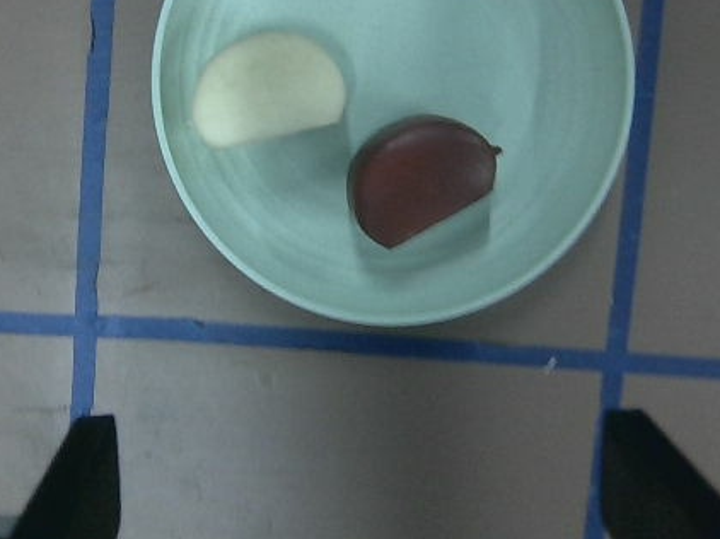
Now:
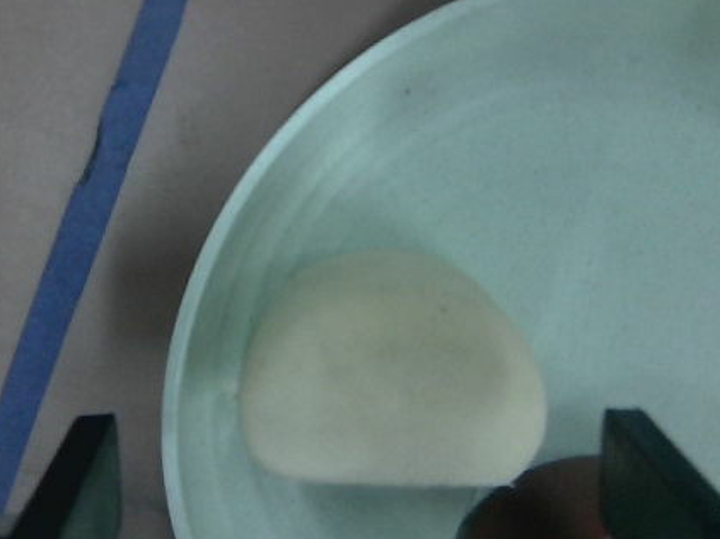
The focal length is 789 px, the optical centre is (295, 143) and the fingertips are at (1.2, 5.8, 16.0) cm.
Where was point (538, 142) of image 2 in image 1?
out of view
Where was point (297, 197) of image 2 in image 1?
[201, 21]
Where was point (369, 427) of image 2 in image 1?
[255, 106]
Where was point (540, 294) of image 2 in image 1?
[350, 41]
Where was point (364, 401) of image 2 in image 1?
[248, 94]
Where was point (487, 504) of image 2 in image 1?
[359, 155]
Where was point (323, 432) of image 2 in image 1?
[234, 115]
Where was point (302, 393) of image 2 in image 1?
[217, 99]
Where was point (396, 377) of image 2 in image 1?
[260, 77]
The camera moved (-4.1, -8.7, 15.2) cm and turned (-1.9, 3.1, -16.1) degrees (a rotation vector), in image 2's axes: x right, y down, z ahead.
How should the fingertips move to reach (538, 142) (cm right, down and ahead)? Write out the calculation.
In image 1: out of view, so can't triangulate
Depth ≈ 18.7 cm
Right of the camera = (x - centre x) * depth / focal length = (538 - 295) * 18.7 / 789 = 5.8 cm
Down from the camera = (y - centre y) * depth / focal length = (142 - 143) * 18.7 / 789 = 0.0 cm
Offset = (right, down, depth) - fingertips = (5.8, 0.0, 18.7) - (1.2, 5.8, 16.0) = (4.6, -5.8, 2.7) cm
Would the fingertips close on that exact spot? no
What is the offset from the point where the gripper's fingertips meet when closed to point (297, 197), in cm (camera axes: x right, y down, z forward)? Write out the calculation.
In image 1: (201, 21)
Lens distortion: small
Corrected for the turn = (201, 21) rotated by (1.9, -3.1, 16.1) degrees = (199, -34)
Parallax in y = -34 - 197 = -231 px
Pixels from centre = -34 - 143 = -177 px
Depth = (focal length * move down - pixels from centre * move ahead) / parallax = (789 * (-8.7) - (-177) * 15.2) / (-231) = (-6864.3 - (-2690.4)) / (-231) = -4173.9 / (-231) = 18.1 cm
Right of the camera = (x - centre x) * depth / focal length = (297 - 295) * 18.1 / 789 = 0.0 cm
Down from the camera = (y - centre y) * depth / focal length = (197 - 143) * 18.1 / 789 = 1.2 cm
Offset = (right, down, depth) - fingertips = (0.0, 1.2, 18.1) - (1.2, 5.8, 16.0) = (-1.2, -4.6, 2.1) cm
Would the fingertips close on that exact spot? no
